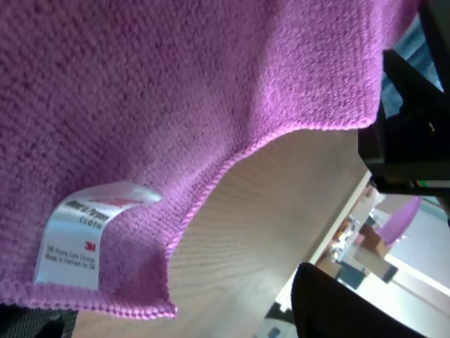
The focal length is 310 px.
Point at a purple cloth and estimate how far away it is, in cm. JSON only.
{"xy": [52, 98], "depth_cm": 5.9}
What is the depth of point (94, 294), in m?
0.08
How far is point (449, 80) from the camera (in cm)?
14.2
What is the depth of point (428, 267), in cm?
196.3
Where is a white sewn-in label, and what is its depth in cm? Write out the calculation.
Position in the image: (81, 217)
Edge pixels: (52, 281), (123, 182)
Apparent size = √((123 - 52)² + (281 - 182)²) = 122 px
True size ≈ 2.9 cm
Depth = focal length × true size / apparent size = 310 × 2.9 / 122 = 7.4 cm
